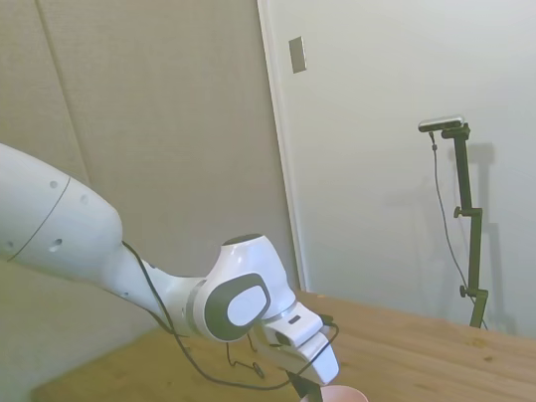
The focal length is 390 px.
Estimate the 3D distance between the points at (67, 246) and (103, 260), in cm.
4.9
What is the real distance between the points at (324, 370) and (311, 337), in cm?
5.3
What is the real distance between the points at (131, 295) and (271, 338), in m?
0.219
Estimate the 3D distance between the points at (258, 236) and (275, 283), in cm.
7.9
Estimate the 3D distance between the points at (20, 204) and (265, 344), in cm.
45.5
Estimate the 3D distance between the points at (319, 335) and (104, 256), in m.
0.327
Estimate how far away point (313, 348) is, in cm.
59.9
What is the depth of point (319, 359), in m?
0.600
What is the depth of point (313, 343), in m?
0.604
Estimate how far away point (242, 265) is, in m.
0.583
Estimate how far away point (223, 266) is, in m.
0.577
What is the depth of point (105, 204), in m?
0.447
